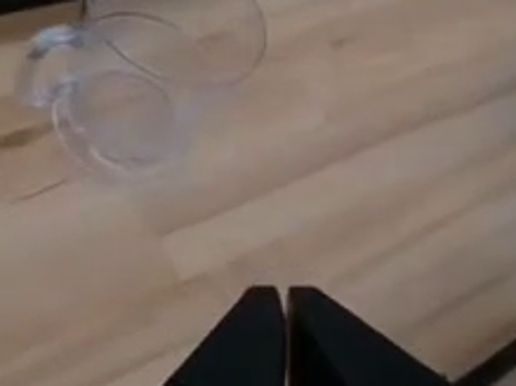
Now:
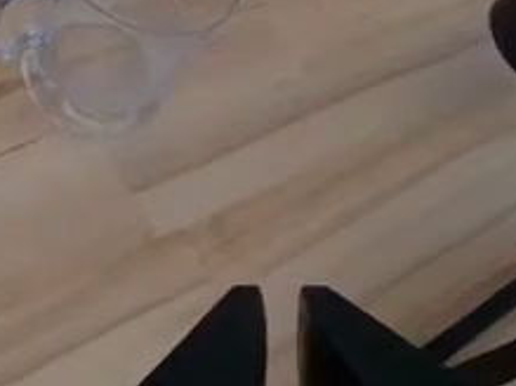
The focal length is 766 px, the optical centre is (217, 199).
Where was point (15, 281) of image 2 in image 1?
[41, 319]
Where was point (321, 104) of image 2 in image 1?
[340, 154]
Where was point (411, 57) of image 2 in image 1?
[427, 111]
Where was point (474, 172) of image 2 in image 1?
[489, 224]
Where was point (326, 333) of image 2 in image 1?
on the gripper
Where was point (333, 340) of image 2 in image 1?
on the gripper
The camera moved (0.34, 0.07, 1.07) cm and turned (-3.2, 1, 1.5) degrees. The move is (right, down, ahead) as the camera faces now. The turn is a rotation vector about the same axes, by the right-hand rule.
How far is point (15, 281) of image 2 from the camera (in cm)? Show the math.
In image 1: (41, 319)
Lens distortion: small
Corrected for the turn = (41, 319) rotated by (3.2, -1, -1.5) degrees = (31, 281)
Disparity in x = 31 - 15 = 16 px
Pixels from centre = 31 - 217 = -186 px
Depth = (focal length · move right - pixels from centre · move ahead) / disparity = (766 · 0.34 - (-186) · 1.07) / 16 = (260.44 - (-199.02)) / 16 = 459.46 / 16 = 28.7 cm
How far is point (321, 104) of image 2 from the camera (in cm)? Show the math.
In image 1: (340, 154)
Lens distortion: small
Corrected for the turn = (340, 154) rotated by (3.2, -1, -1.5) degrees = (325, 108)
Disparity in x = 325 - 321 = 4 px, too small to triangulate
Depth by eye ≈ 39.2 cm
